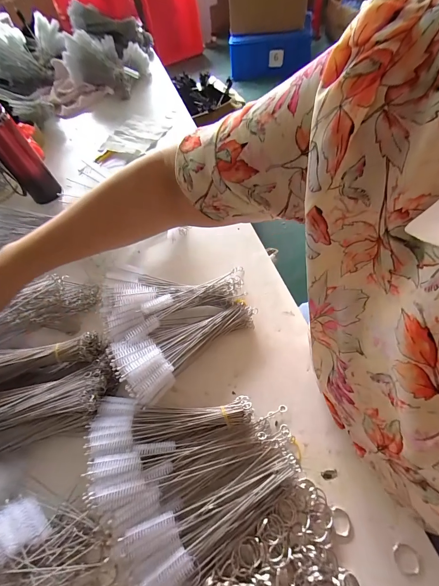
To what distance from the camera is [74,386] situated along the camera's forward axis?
36.4 cm

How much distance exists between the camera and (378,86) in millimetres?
153

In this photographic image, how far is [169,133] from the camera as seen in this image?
75.0cm

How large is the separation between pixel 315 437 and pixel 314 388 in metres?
0.060

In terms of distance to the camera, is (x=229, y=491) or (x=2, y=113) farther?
(x=2, y=113)

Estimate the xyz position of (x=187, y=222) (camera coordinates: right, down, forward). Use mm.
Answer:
(-38, -81, 327)

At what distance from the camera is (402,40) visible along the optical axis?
143 mm

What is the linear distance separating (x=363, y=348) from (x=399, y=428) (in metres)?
0.063

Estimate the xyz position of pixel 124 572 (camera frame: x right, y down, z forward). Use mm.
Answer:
(-101, 296, 282)

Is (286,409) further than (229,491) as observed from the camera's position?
Yes

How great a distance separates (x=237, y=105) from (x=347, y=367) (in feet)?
4.345

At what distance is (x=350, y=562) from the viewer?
0.283 meters

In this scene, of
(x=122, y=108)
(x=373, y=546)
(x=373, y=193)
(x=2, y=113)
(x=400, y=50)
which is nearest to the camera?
(x=400, y=50)

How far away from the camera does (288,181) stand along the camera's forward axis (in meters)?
0.231

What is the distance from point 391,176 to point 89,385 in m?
0.387

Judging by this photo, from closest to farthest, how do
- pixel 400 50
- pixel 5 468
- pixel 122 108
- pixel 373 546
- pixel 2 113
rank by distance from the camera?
pixel 400 50 → pixel 373 546 → pixel 5 468 → pixel 2 113 → pixel 122 108

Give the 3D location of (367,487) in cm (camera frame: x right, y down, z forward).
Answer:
(17.1, 22.6, 31.7)

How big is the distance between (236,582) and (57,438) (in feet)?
0.900

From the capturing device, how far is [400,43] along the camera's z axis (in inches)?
5.66

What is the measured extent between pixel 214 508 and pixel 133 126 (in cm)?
85.8

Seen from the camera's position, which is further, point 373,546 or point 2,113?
point 2,113

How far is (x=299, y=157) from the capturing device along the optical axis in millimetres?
205

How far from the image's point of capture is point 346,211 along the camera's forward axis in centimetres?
19.9
